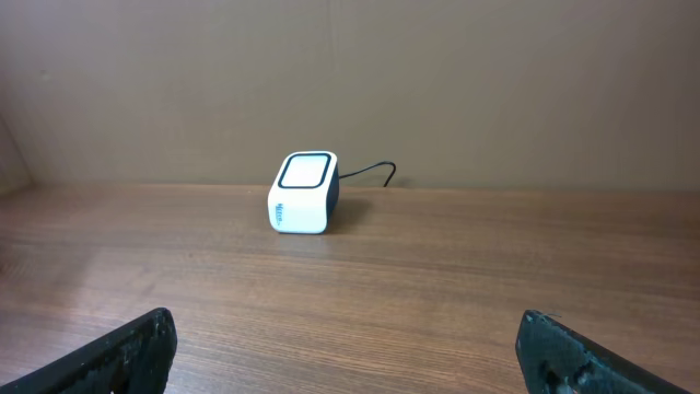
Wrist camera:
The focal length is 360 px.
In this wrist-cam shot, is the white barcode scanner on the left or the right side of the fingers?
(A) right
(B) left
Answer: B
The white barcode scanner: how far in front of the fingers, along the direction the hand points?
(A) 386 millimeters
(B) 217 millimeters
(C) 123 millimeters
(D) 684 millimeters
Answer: A
